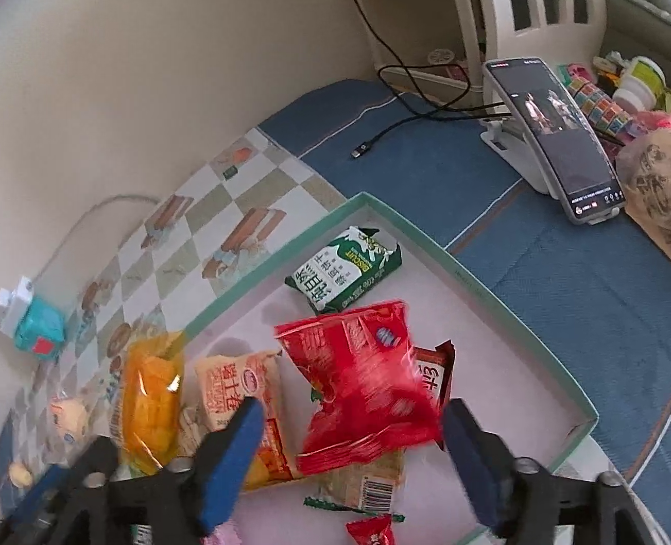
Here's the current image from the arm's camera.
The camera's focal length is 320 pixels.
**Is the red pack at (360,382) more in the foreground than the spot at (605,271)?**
Yes

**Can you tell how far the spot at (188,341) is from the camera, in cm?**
About 24.4 cm

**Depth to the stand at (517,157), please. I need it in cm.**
About 25.6 cm

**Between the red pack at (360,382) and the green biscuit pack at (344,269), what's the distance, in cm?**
About 10.4 cm

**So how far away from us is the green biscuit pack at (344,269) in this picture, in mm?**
About 217 mm

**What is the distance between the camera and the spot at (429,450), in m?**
About 0.157 m

